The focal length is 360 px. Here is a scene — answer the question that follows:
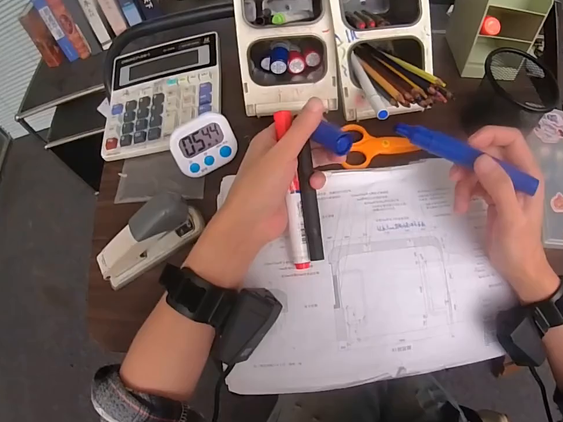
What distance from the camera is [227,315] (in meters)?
0.279

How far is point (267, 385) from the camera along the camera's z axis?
291 millimetres

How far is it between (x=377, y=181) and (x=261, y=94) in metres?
0.156

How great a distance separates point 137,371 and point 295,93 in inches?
12.47

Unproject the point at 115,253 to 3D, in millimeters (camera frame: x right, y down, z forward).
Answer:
(-162, 42, 320)

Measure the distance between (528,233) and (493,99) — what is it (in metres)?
0.154

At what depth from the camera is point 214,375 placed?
1.001 ft

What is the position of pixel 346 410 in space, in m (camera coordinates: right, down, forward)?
(0.077, 0.254, 0.398)

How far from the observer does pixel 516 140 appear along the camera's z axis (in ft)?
0.761

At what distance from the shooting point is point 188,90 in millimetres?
407

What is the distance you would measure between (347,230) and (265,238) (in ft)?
0.268

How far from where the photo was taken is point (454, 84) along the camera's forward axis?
40.3cm

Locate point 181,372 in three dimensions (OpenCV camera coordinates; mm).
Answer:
(-86, 134, 270)

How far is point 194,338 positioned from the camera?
27.6cm

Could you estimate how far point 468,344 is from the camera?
280mm

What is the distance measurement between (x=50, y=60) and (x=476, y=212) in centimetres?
112.2

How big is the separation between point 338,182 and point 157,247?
7.65 inches

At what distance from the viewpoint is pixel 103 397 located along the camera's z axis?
24.4cm
